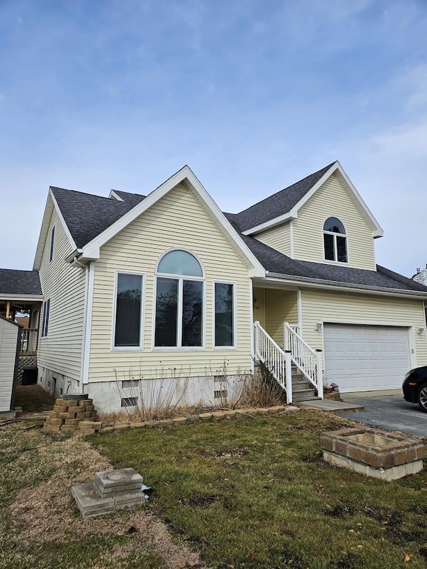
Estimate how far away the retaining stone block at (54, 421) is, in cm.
682.0
